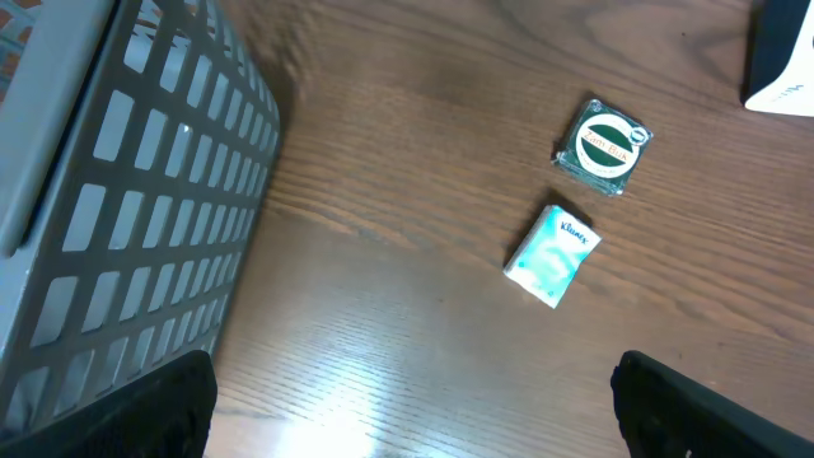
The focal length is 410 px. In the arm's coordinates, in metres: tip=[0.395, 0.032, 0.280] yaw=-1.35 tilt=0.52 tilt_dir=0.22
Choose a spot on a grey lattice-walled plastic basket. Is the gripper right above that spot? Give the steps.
Grey lattice-walled plastic basket: at (140, 116)
Where the gripper would land: (409, 286)
Gap right in the image ≈ -0.110 m
Gap up in the image ≈ 0.084 m
Image right, in the arm's axes = (cos(yaw), sin(yaw)) = (cos(-1.35), sin(-1.35)) = (0.219, -0.976)
Image up, in the arm's axes = (-sin(yaw), cos(yaw)) = (0.976, 0.219)
Move = gap right × image right + gap up × image up = -0.110 × (0.219, -0.976) + 0.084 × (0.976, 0.219) = (0.058, 0.126) m
Goal = tip + move = (0.395, 0.032) + (0.058, 0.126) = (0.453, 0.158) m
Length of the move = √(0.058² + 0.126²) = 0.139 m
Lined up (within 0.02 m)? 0.139 ≥ 0.02, so no
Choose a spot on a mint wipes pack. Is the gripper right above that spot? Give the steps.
Mint wipes pack: at (561, 241)
Where the gripper would land: (409, 286)
Gap right in the image ≈ 0.128 m
Gap up in the image ≈ 0.041 m
Image right, in the arm's axes = (cos(yaw), sin(yaw)) = (cos(-1.35), sin(-1.35)) = (0.219, -0.976)
Image up, in the arm's axes = (-sin(yaw), cos(yaw)) = (0.976, 0.219)
Move = gap right × image right + gap up × image up = 0.128 × (0.219, -0.976) + 0.041 × (0.976, 0.219) = (0.068, -0.116) m
Goal = tip + move = (0.395, 0.032) + (0.068, -0.116) = (0.463, -0.084) m
Length of the move = √(0.068² + (-0.116)²) = 0.134 m
Lined up (within 0.02 m)? 0.134 ≥ 0.02, so no
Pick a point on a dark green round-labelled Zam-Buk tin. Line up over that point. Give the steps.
Dark green round-labelled Zam-Buk tin: at (608, 139)
Where the gripper would land: (409, 286)
Gap right in the image ≈ 0.173 m
Gap up in the image ≈ 0.130 m
Image right, in the arm's axes = (cos(yaw), sin(yaw)) = (cos(-1.35), sin(-1.35)) = (0.219, -0.976)
Image up, in the arm's axes = (-sin(yaw), cos(yaw)) = (0.976, 0.219)
Move = gap right × image right + gap up × image up = 0.173 × (0.219, -0.976) + 0.130 × (0.976, 0.219) = (0.165, -0.140) m
Goal = tip + move = (0.395, 0.032) + (0.165, -0.140) = (0.560, -0.108) m
Length of the move = √(0.165² + (-0.140)²) = 0.216 m
Already lined up (within 0.02 m)? 0.216 ≥ 0.02, so no
